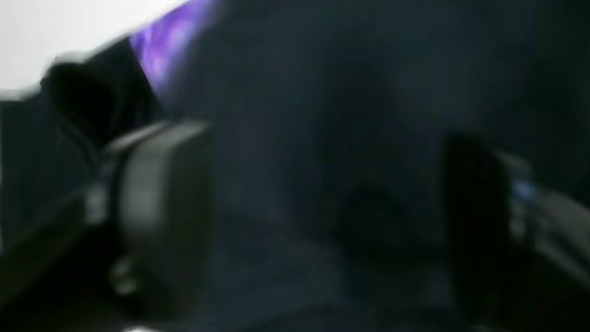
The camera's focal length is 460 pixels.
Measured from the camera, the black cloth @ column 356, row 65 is 20.0 cm away.
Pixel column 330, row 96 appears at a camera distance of 20.9 cm.
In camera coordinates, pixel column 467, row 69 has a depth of 16.9 cm.
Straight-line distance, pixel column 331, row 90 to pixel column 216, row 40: 8.2 cm.
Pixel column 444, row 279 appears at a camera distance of 17.5 cm.
